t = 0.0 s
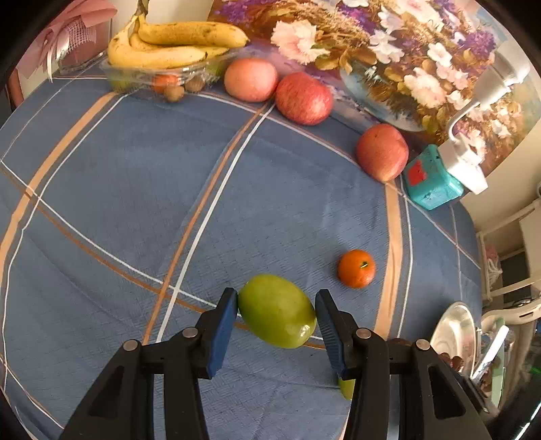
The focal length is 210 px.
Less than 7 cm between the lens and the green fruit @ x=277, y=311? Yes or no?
No.
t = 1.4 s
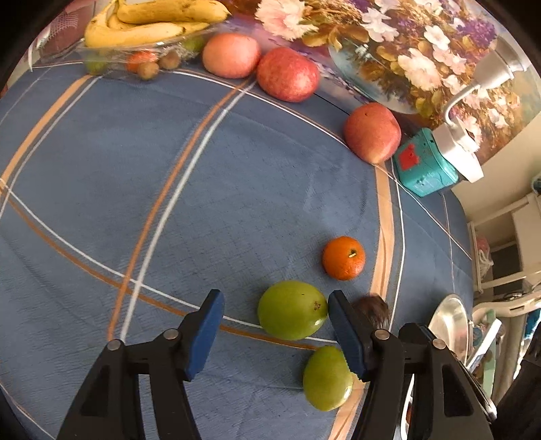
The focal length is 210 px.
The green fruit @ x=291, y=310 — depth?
11.7 cm.
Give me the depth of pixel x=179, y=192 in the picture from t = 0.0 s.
17.2 cm.
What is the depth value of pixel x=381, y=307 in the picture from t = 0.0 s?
19.7 cm.
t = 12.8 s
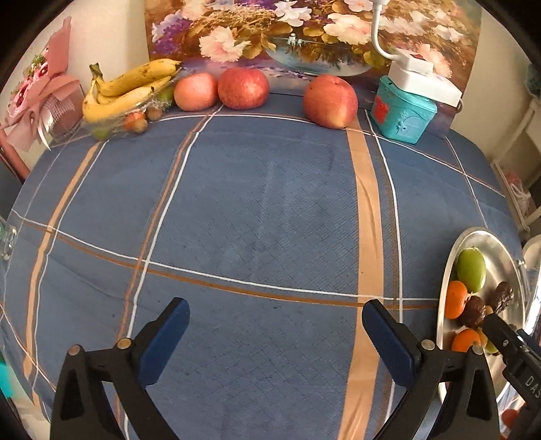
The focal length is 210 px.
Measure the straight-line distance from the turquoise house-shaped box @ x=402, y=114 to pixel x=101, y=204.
42.2 cm.
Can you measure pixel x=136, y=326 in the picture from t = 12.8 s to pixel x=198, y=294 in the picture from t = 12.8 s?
7.1 cm.
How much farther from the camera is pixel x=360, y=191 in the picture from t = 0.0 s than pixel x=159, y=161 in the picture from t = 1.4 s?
9.6 cm.
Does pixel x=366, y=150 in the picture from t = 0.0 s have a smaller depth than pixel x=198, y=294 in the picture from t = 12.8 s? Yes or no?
No.
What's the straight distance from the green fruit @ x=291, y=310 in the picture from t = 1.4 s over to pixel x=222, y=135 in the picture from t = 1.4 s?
15.8 cm.
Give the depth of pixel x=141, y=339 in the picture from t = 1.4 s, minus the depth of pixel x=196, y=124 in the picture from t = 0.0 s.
-9.3 cm.
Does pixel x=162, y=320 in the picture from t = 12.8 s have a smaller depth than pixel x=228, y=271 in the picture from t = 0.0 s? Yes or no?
Yes.
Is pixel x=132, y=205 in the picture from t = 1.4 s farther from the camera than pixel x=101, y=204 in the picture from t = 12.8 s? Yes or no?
No.
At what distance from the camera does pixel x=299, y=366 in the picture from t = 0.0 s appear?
15.4 cm.
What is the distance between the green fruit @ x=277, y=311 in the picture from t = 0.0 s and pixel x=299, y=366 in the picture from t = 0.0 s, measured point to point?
8.9 cm.
